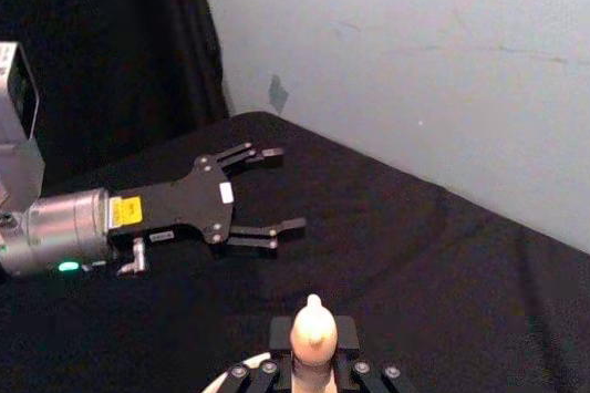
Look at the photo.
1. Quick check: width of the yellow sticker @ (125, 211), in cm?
The width of the yellow sticker @ (125, 211) is 2.4 cm.
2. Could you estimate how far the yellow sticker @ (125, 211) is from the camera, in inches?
The yellow sticker @ (125, 211) appears at a camera distance of 13.2 in.
